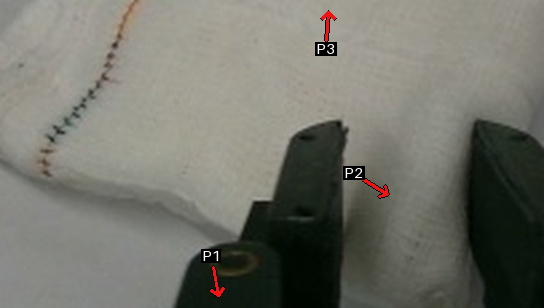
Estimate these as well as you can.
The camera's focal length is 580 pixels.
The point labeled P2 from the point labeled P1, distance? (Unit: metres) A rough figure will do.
0.04
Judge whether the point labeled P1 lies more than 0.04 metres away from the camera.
Yes.
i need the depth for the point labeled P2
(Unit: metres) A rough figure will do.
0.09
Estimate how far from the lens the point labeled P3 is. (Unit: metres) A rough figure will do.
0.13
